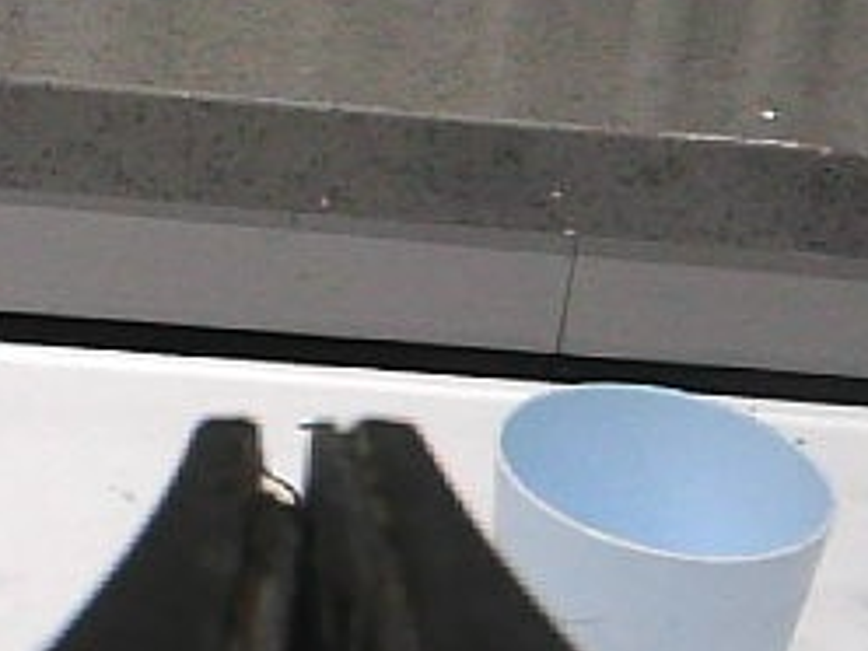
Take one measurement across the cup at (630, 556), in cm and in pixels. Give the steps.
True size ≈ 6.9 cm
Edges: (493, 506), (799, 618)
Size in the image = √((799 - 493)² + (618 - 506)²) = 326 px
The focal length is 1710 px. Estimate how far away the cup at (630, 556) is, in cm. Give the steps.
Distance from the camera = focal length · true size / size in the image = 1710 · 6.9 / 326 = 36.2 cm
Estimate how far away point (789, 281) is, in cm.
59.6
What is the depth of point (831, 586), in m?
0.496
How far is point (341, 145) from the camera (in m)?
0.572
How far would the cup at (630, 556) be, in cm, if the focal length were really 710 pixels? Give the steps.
Distance from the camera = focal length · true size / size in the image = 710 · 6.9 / 326 = 15.0 cm
